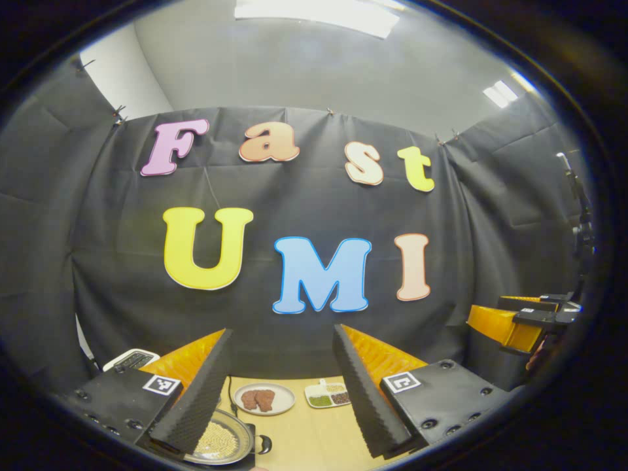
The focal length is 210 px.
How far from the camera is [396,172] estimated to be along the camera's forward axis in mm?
947

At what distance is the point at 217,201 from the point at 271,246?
28.1 cm

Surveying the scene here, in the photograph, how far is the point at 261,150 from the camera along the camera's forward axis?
0.817 meters

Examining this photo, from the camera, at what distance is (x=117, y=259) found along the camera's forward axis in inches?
20.91

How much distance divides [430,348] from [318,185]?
40.34 inches

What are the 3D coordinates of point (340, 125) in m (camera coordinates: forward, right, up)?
(0.959, 0.163, 0.654)

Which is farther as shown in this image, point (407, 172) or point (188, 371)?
point (407, 172)

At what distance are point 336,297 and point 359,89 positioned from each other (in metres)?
2.199

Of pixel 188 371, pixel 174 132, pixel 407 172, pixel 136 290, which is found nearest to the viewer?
pixel 188 371

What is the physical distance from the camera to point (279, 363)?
2.100 feet

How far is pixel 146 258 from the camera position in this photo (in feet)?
1.883

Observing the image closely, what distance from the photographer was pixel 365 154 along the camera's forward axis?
0.937 m

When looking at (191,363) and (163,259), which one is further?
(163,259)

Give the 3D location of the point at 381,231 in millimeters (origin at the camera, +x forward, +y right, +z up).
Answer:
(819, 273, 20)

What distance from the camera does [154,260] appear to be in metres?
0.581

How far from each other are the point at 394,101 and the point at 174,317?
8.810ft

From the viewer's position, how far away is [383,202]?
0.863 metres
